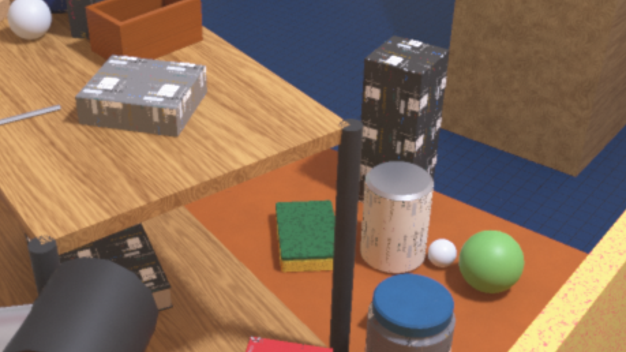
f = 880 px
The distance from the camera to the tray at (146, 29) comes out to 31.6 inches.
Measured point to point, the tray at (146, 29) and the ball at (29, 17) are 4.9 inches apart.
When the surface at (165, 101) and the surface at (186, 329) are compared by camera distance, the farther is the surface at (186, 329).
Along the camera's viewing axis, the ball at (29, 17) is 32.6 inches out.
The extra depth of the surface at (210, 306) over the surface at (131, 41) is 5.7 inches.
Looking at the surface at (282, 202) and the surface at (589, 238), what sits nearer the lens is the surface at (282, 202).
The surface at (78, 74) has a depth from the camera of 31.4 inches.
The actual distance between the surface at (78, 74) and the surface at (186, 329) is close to 11.5 inches.
